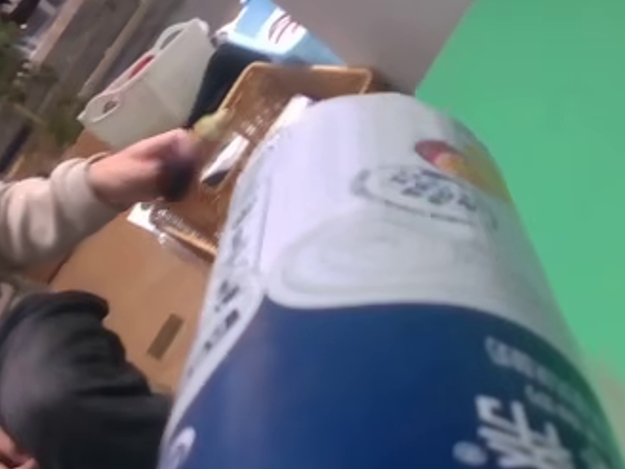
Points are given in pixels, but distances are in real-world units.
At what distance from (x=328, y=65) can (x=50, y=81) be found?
2964 millimetres

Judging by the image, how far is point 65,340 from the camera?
1234mm

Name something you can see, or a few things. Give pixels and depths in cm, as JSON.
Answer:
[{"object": "can", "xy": [393, 466], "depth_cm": 8.8}]

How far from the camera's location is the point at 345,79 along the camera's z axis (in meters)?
1.29

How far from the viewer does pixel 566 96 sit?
27.47 inches

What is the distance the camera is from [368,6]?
1.05 m

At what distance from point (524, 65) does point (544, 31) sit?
0.090ft

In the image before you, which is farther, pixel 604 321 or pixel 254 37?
pixel 254 37

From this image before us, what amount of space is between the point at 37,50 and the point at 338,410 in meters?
4.26

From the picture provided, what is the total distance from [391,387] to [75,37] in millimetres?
4384

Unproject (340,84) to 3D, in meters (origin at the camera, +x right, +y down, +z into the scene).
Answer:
(0.031, -0.169, 1.320)

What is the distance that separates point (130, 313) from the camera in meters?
2.98

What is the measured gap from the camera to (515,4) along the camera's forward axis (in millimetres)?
812

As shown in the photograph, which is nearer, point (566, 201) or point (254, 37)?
point (566, 201)

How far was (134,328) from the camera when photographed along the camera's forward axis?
114.57 inches

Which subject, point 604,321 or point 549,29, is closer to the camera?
point 604,321

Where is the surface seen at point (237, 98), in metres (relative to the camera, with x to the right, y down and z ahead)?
(-0.097, -0.176, 1.523)

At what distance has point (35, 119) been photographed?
13.078ft
